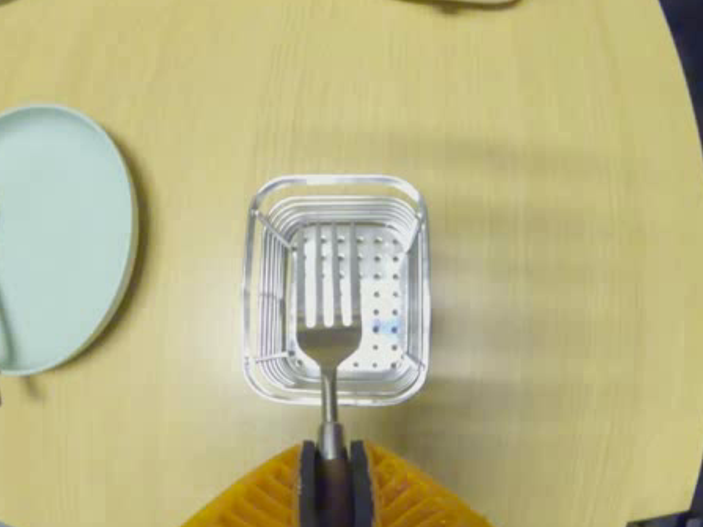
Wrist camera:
Operator: What's the camera's distance to the pale green plate located at (57, 205)? Reply in plain English.
Robot: Measured from the camera, the pale green plate located at (57, 205) is 30.8 centimetres away.
Operator: Can you estimate how far the surface at (114, 162) is from the pale green plate located at (57, 205)? Reply in plain English.
Robot: distance from the pale green plate located at (57, 205) to the surface at (114, 162) is roughly 5.9 centimetres
Operator: Camera-to-surface at (161, 13) range? Reply in plain English.
Robot: The depth of the surface at (161, 13) is 34.3 centimetres.
Operator: Okay, how far behind the surface at (114, 162) does the surface at (85, 10) sit? Reply in plain English.
Robot: The surface at (85, 10) is farther from the camera than the surface at (114, 162) by 5.0 centimetres.
Operator: The surface at (161, 13) from the surface at (85, 10), distance? Reply in plain English.
Robot: As the crow flies, the surface at (161, 13) to the surface at (85, 10) is 8.4 centimetres.
